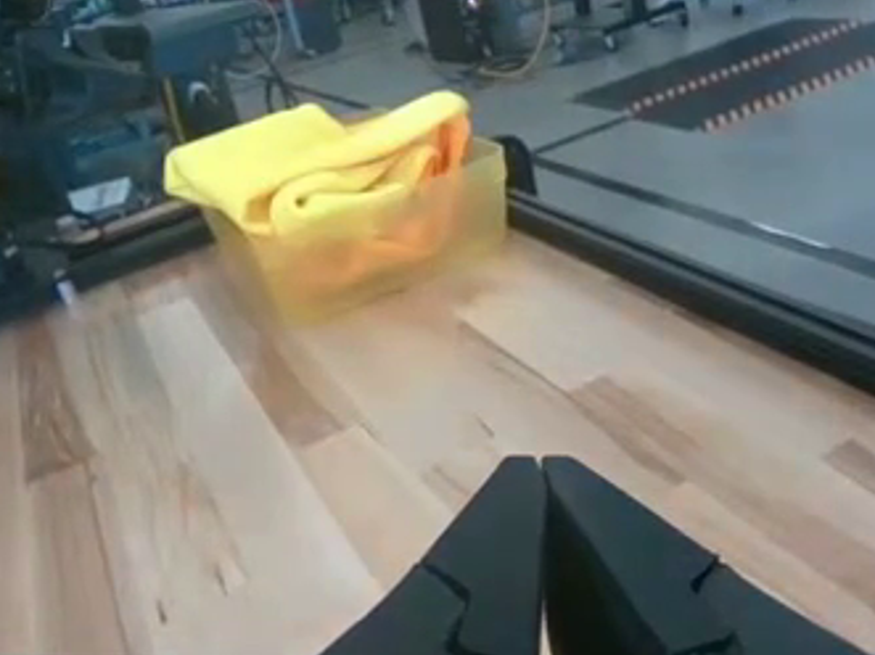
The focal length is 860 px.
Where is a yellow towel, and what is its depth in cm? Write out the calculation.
Pixel: (297, 172)
Endpoints: (172, 193), (468, 137)
Size in pixels = √((468 − 172)² + (193 − 137)²) = 301 px
Actual size ≈ 21.4 cm
Distance = focal length × actual size ÷ size in pixels = 860 × 21.4 ÷ 301 = 61.1 cm
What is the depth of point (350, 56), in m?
5.301
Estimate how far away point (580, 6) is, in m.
4.669
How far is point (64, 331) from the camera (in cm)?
65.2
